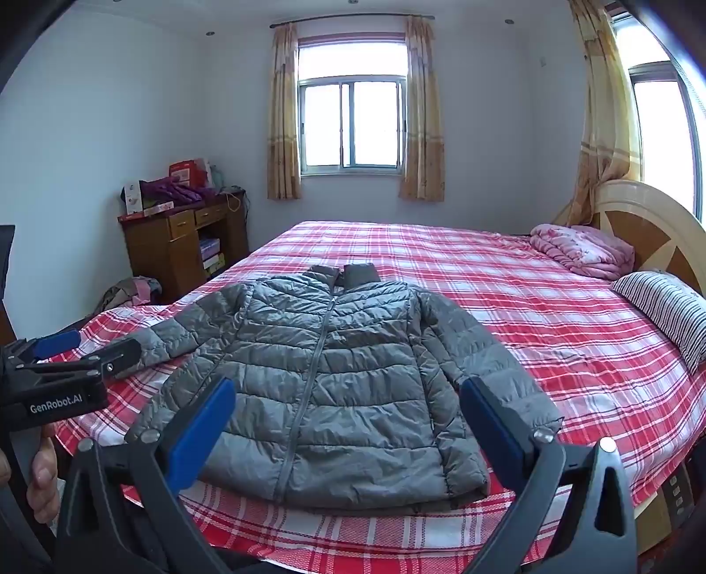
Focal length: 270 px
Prompt: How far is point (x=217, y=107) to point (x=148, y=277)?
[A] 1.01 metres
[B] 1.87 metres
[C] 0.54 metres
Response: B

Prompt: Camera-to-point (x=302, y=317) range?
[A] 0.55 metres
[B] 0.39 metres
Response: A

Prompt: Could you figure out which of point (x=205, y=184) and point (x=148, y=277) is farther away?
[A] point (x=205, y=184)
[B] point (x=148, y=277)
Response: A

Prompt: Seen from the camera, which is farther off, point (x=349, y=229) or point (x=429, y=311)?
[A] point (x=349, y=229)
[B] point (x=429, y=311)
Response: A

Prompt: How far from point (x=302, y=317) is point (x=246, y=249)?
[A] 2.31 metres
[B] 1.15 metres
[C] 1.63 metres
[D] 0.81 metres
Response: A

Prompt: the depth at point (x=246, y=249)?
[A] 5.02 metres
[B] 1.34 metres
[C] 2.59 metres
Response: C

Prompt: How far back from the lens is point (x=217, y=107)?
[A] 0.96 metres
[B] 2.03 metres
[C] 2.95 metres
[D] 1.39 metres
Response: B

